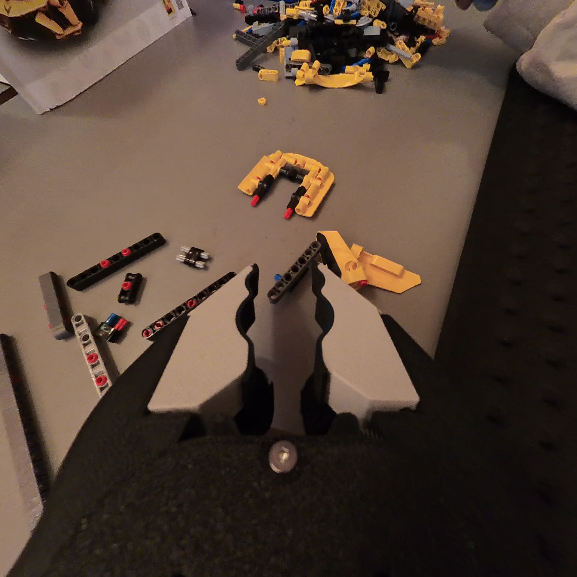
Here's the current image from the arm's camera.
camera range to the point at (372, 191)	21.4cm.
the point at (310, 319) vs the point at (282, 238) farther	The point at (282, 238).
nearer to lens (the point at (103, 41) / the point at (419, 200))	The point at (419, 200).
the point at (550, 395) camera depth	12.5cm.
